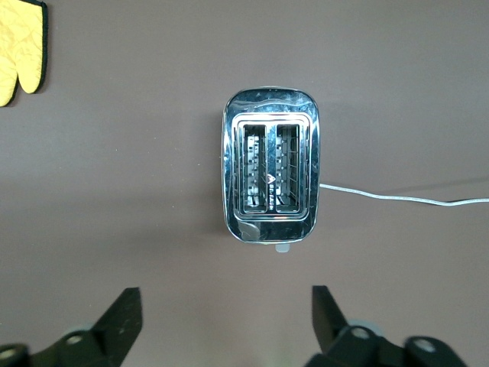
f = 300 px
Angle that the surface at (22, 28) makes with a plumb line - 87 degrees
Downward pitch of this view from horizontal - 83 degrees
